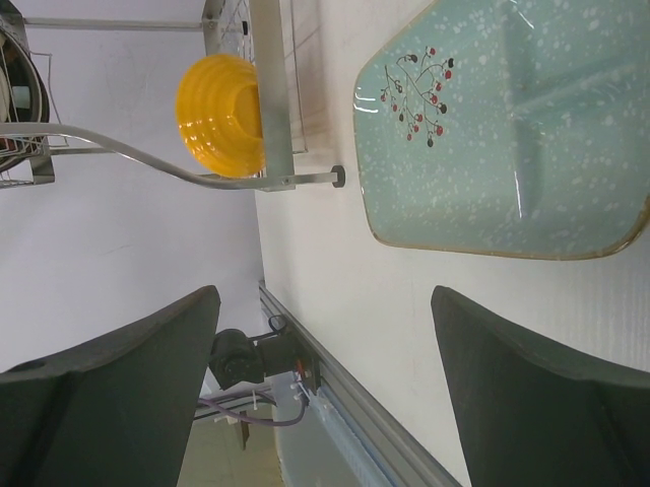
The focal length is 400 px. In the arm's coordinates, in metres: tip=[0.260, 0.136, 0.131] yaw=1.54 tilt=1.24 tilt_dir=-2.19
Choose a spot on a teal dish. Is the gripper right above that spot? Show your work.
Teal dish: pixel (502, 114)
Spot straight below the gripper: (520, 259)
Gap right in the image ≈ -0.036 m
Gap up in the image ≈ 0.064 m
Image right, in the arm's axes = (cos(yaw), sin(yaw)) = (cos(1.54), sin(1.54)) = (0.031, 1.000)
Image up, in the arm's axes = (-sin(yaw), cos(yaw)) = (-1.000, 0.031)
Move = gap right · image right + gap up · image up = -0.036 · (0.031, 1.000) + 0.064 · (-1.000, 0.031) = (-0.065, -0.034) m
Target = tip + move = (0.260, 0.136) + (-0.065, -0.034) = (0.195, 0.102) m
Distance to move = √((-0.065)² + (-0.034)²) = 0.073 m
Lined up (within 0.02 m)? 0.073 ≥ 0.02, so no
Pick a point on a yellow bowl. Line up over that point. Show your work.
Yellow bowl: pixel (217, 101)
Spot straight below the gripper: (520, 259)
Gap right in the image ≈ -0.285 m
Gap up in the image ≈ 0.076 m
Image right, in the arm's axes = (cos(yaw), sin(yaw)) = (cos(1.54), sin(1.54)) = (0.031, 1.000)
Image up, in the arm's axes = (-sin(yaw), cos(yaw)) = (-1.000, 0.031)
Move = gap right · image right + gap up · image up = -0.285 · (0.031, 1.000) + 0.076 · (-1.000, 0.031) = (-0.085, -0.283) m
Target = tip + move = (0.260, 0.136) + (-0.085, -0.283) = (0.175, -0.147) m
Distance to move = √((-0.085)² + (-0.283)²) = 0.295 m
Lined up already (within 0.02 m)? 0.295 ≥ 0.02, so no
